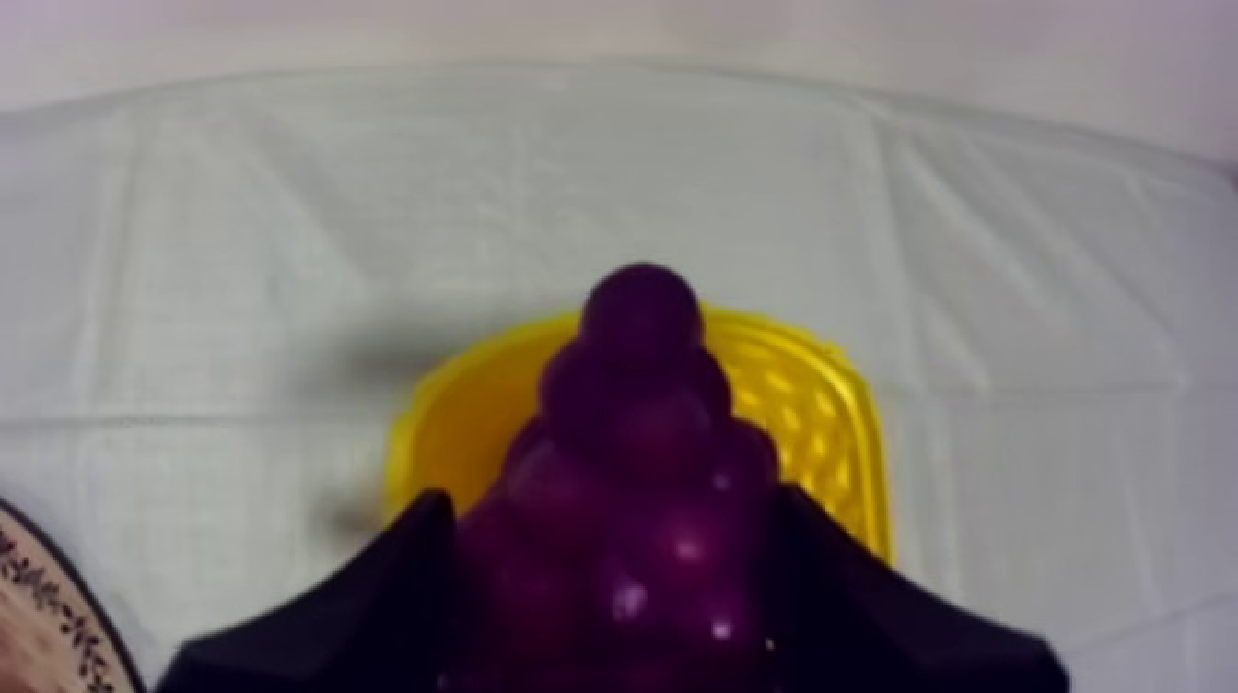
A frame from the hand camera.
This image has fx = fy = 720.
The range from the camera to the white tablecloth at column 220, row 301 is 12.4 in.
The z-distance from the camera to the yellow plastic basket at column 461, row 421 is 8.9 in.
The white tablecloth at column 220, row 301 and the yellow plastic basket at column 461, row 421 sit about 7.2 in from each other.
